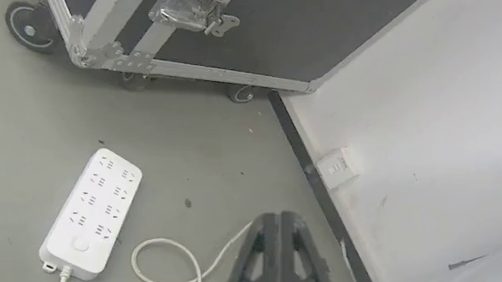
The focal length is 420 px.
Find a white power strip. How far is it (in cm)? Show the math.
Pixel: (78, 243)
Endpoints: (64, 203), (117, 232)
Size in the image = sqrt((117 - 64)^2 + (232 - 203)^2) = 60 px
Actual size ≈ 9.6 cm
Depth = focal length * actual size / size in the image = 420 * 9.6 / 60 = 67.2 cm
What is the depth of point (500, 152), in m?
0.972
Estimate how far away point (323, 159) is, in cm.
124.9
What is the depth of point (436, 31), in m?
1.038
